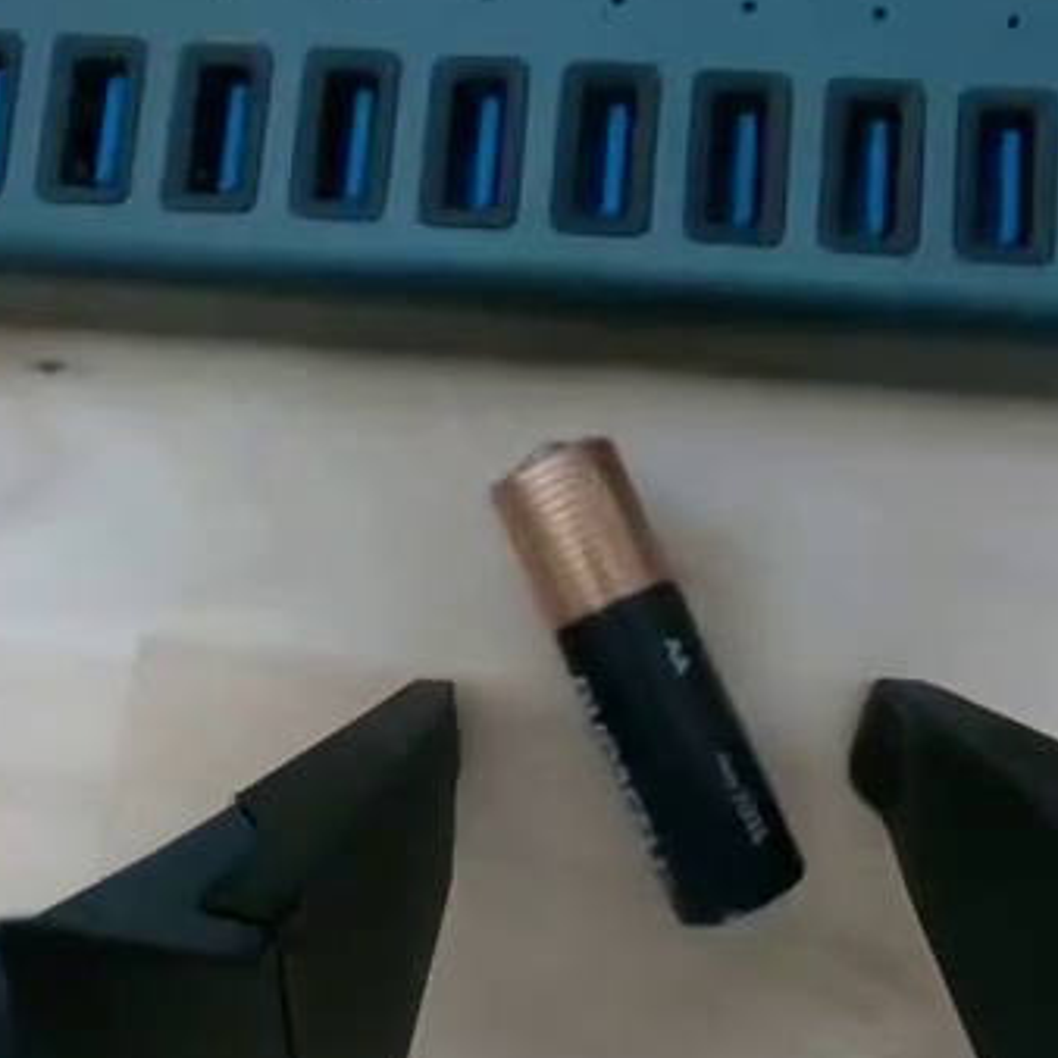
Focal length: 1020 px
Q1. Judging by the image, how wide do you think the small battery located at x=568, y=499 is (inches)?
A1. Something like 0.5 inches.

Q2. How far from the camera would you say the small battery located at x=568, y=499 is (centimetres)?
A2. Roughly 9.5 centimetres.

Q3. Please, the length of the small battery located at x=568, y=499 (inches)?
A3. Approximately 1.8 inches.

